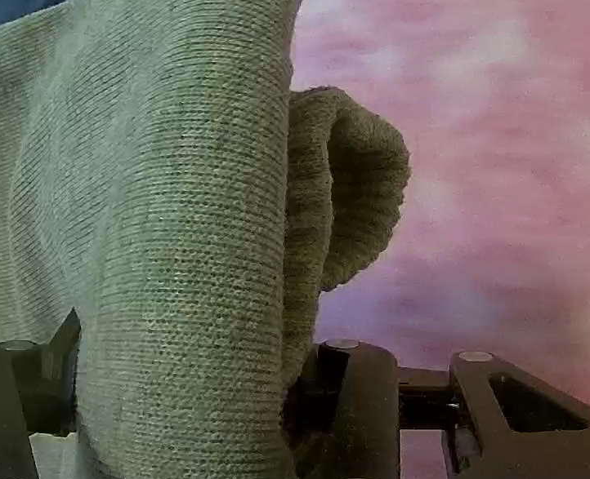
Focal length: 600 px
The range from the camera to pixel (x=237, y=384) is 78 millimeters.
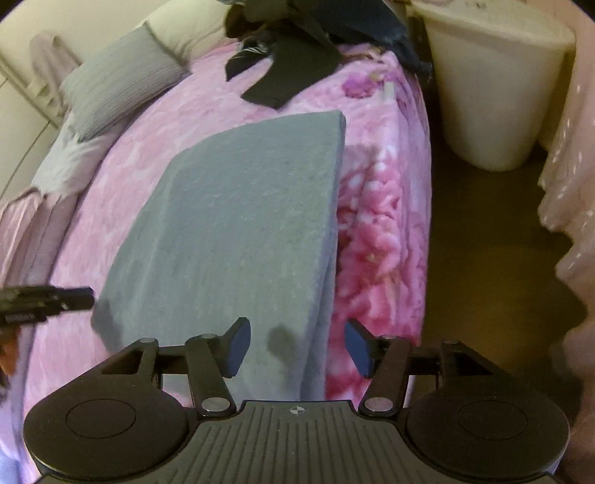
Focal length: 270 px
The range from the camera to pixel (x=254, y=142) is 266 millimeters.
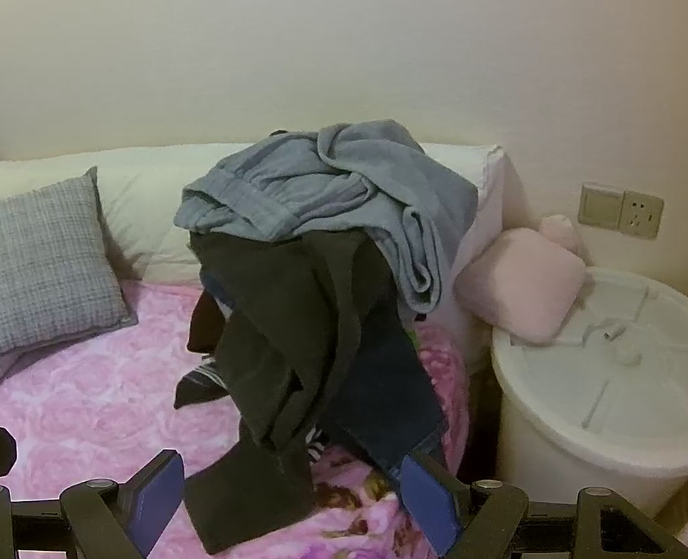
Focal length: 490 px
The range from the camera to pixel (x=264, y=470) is 591 millimeters.
